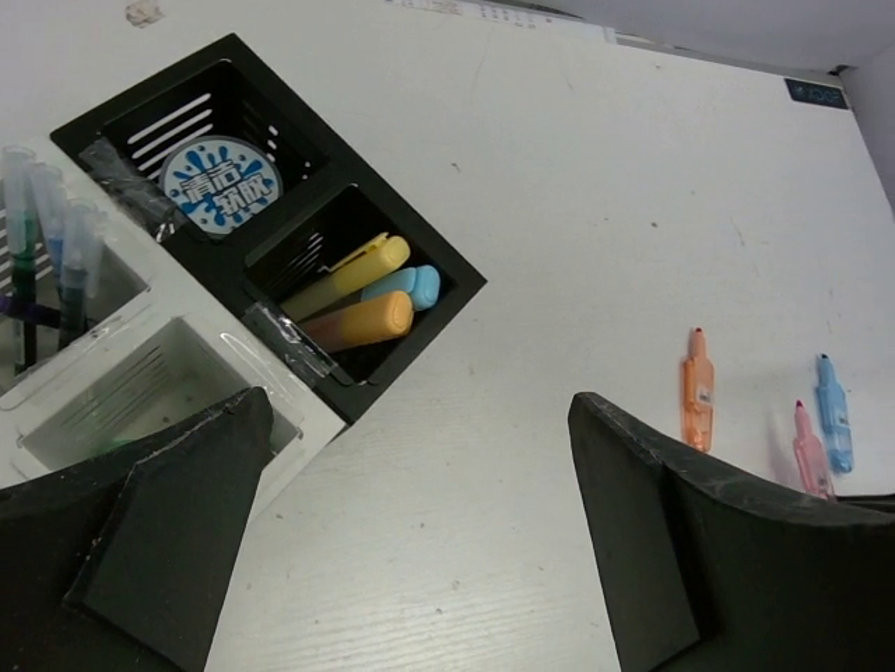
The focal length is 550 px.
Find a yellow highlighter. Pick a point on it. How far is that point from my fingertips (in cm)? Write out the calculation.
Where the fingertips would meet: at (417, 403), depth ≈ 14.9 cm
Yellow highlighter: at (383, 255), depth ≈ 27.4 cm
Ahead = object depth − fingertip depth = 27.4 − 14.9 = 12.5 cm
Right of the fingertips ≈ -2.1 cm
Down from the fingertips ≈ -5.9 cm
Total distance = √(ahead² + right² + down²) = √(12.5² + (-2.1)² + (-5.9)²) = 14.0 cm
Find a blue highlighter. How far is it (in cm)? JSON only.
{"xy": [421, 280], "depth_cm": 28.0}
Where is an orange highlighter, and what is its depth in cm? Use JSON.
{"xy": [697, 405], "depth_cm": 46.8}
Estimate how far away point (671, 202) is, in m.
0.547
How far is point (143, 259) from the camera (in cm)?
23.8
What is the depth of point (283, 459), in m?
0.234
